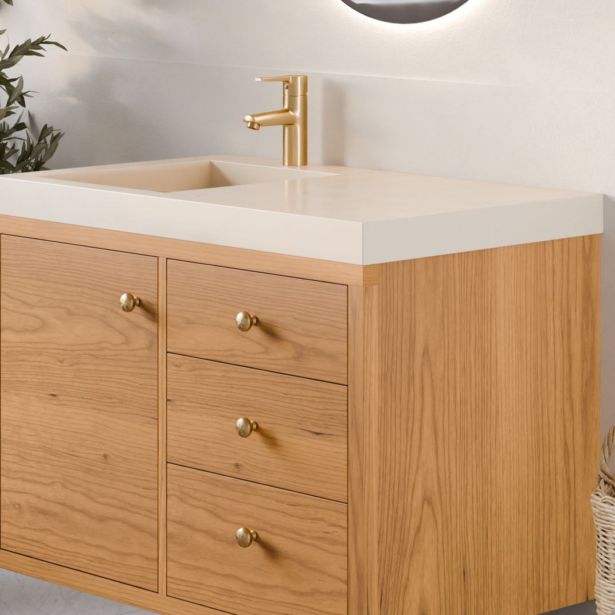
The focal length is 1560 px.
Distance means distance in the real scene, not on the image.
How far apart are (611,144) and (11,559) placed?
1.20m

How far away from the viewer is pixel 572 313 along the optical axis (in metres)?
2.38

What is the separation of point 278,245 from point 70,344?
488 mm

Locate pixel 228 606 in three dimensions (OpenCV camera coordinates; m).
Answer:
(-0.12, 0.44, 2.32)

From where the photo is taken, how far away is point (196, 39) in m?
2.99

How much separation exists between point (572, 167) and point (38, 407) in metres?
0.95

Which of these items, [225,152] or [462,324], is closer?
[462,324]

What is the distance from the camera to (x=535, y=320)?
232 cm

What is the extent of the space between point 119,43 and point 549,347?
1.23 meters

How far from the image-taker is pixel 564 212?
7.71 ft

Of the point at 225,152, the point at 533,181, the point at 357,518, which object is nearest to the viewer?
the point at 357,518

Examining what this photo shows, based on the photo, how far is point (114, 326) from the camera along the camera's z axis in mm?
2424

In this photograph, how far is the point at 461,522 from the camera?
2.24 metres

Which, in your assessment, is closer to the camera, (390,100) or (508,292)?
(508,292)

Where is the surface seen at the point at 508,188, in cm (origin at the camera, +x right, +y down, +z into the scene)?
(32, -19, 247)

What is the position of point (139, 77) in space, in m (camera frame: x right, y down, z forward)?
(-0.34, -0.46, 3.10)

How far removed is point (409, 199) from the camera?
232 cm

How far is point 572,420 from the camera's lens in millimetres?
2404

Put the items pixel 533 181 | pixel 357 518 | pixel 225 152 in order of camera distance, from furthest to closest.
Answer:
pixel 225 152 → pixel 533 181 → pixel 357 518

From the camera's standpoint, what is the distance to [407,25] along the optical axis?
8.62 ft

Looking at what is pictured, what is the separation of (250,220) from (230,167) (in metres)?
0.62

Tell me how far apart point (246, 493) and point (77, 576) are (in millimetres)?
423

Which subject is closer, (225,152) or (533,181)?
(533,181)
